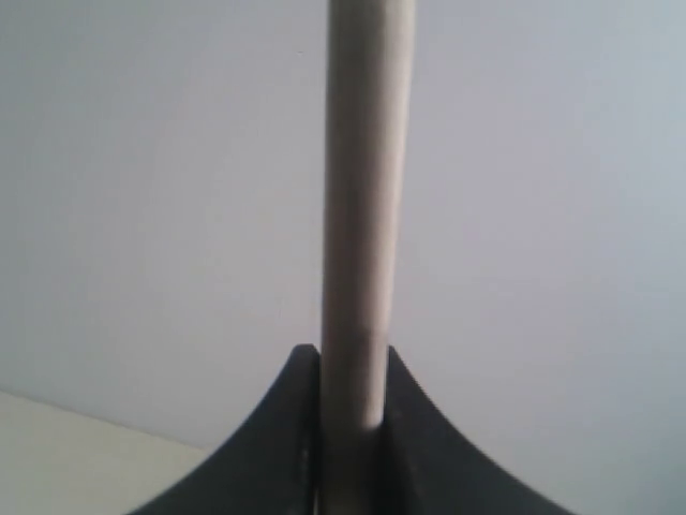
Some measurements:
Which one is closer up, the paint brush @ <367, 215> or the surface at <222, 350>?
The paint brush @ <367, 215>.

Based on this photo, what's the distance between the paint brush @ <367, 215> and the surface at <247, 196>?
44.2 centimeters.

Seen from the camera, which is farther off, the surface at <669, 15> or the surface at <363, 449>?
The surface at <669, 15>.

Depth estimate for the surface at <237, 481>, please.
6.8 centimeters.

